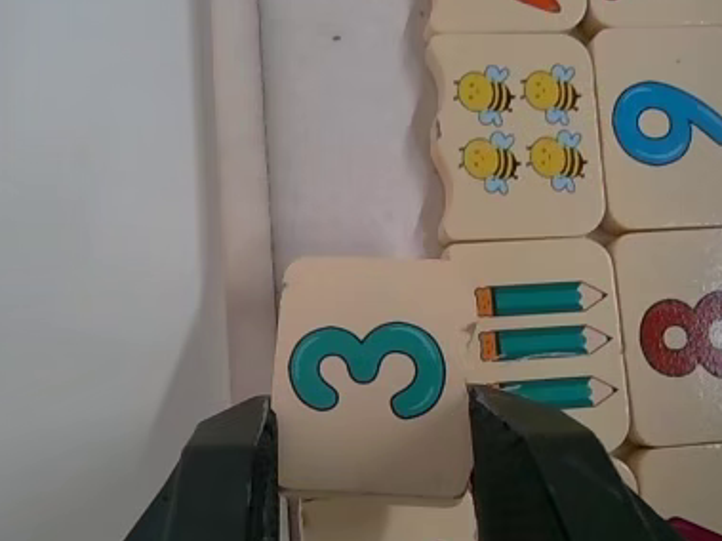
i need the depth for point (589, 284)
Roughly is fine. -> 13 cm
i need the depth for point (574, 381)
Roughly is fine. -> 12 cm
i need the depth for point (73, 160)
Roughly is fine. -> 12 cm
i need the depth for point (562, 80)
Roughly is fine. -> 13 cm
